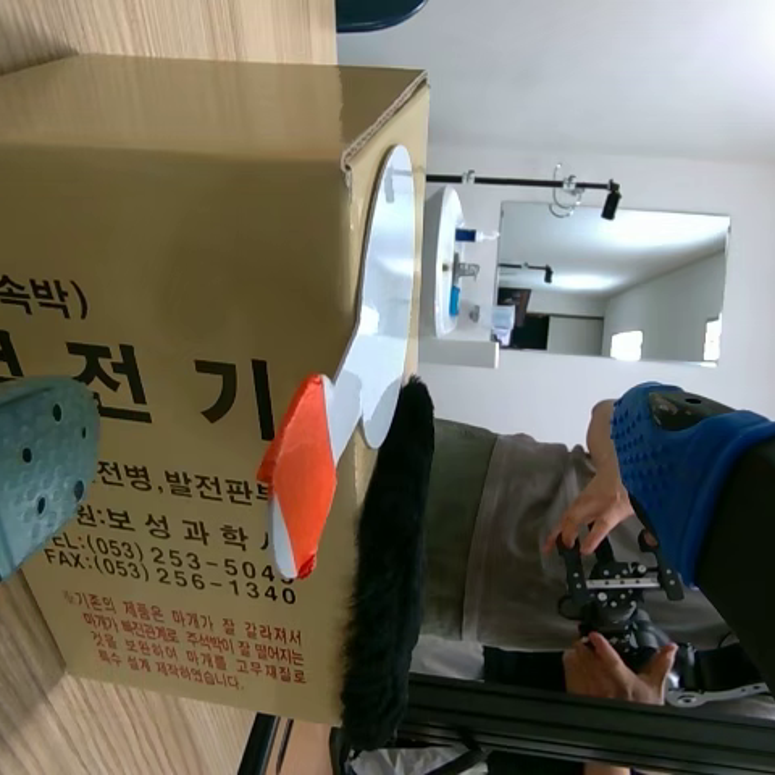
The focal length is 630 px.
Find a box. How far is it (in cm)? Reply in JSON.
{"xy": [136, 226], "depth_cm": 11.3}
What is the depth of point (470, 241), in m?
2.453
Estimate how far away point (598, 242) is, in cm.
258.0
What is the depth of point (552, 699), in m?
0.816
